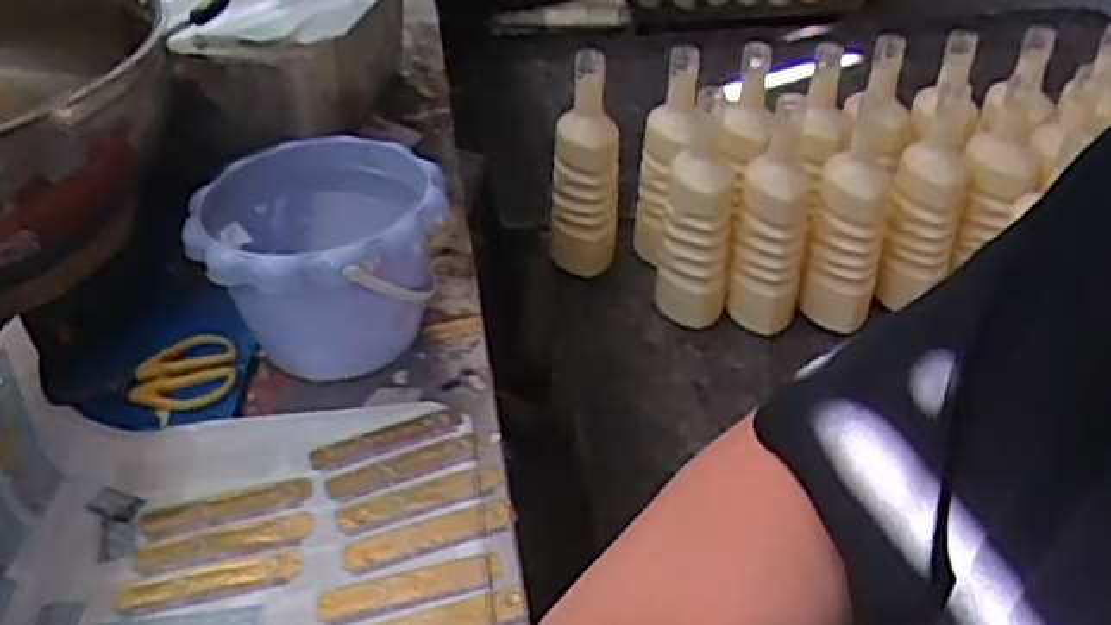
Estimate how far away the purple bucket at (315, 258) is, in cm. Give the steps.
Edges: (184, 223), (444, 223)
True span ~ 16.4 cm
Span in the image = 444 - 184 = 260 px
Focal length ~ 980 px
Depth = focal length * true span / span in the image = 980 * 16.4 / 260 = 61.8 cm
